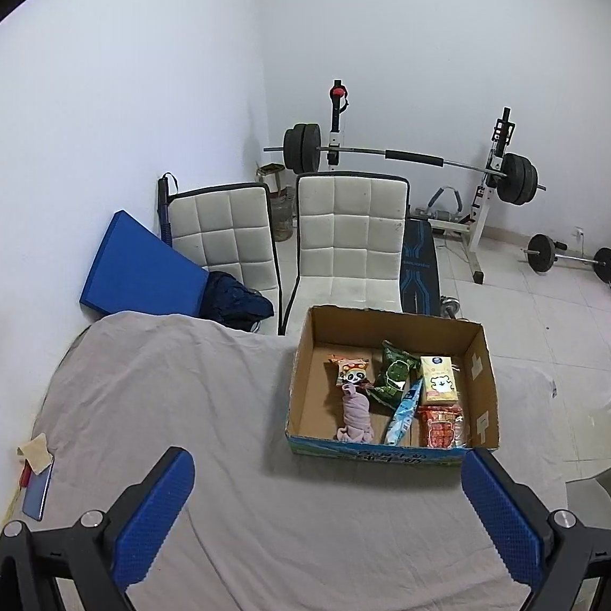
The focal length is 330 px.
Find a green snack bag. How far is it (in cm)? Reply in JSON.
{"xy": [390, 386], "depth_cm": 59.1}
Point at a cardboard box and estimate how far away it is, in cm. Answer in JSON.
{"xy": [330, 331], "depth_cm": 66.7}
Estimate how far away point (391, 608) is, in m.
0.40
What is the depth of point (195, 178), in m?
1.20
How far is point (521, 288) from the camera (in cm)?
195.5
